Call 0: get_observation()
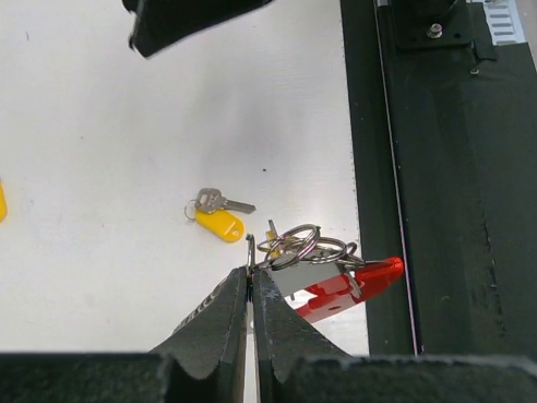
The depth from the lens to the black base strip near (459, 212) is 0.35 m.
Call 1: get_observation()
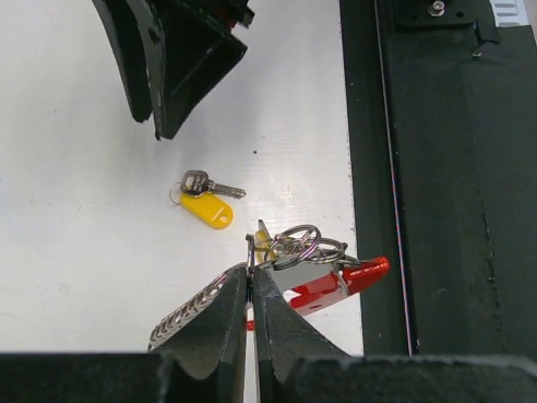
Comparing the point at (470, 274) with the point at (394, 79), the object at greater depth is the point at (394, 79).
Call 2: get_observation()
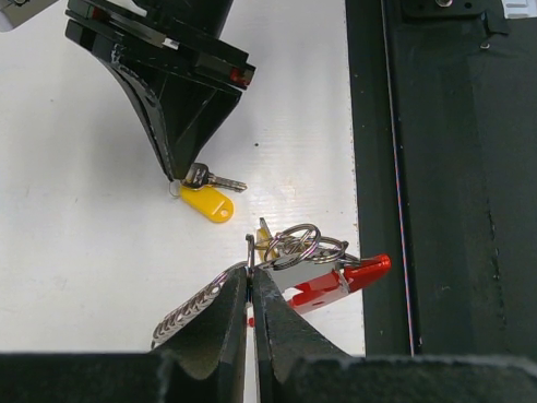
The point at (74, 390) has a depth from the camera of 0.03 m.
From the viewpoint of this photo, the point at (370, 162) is 0.35 m away.
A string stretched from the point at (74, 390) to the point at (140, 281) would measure 0.30 m.
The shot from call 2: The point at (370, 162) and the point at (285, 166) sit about 0.07 m from each other.
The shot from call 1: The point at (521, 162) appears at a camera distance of 0.35 m.
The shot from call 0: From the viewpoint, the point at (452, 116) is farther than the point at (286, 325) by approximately 0.29 m.
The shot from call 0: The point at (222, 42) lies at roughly 0.45 m from the camera.
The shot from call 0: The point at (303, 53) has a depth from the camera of 0.43 m.
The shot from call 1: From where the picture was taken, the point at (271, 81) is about 0.39 m away.
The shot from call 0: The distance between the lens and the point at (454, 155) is 0.37 m.
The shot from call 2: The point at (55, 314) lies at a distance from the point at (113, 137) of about 0.15 m.
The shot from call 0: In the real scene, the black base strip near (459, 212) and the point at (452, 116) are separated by 0.09 m, point to point.
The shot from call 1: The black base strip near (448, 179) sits 0.35 m from the camera.
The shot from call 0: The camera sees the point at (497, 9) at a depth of 0.43 m.
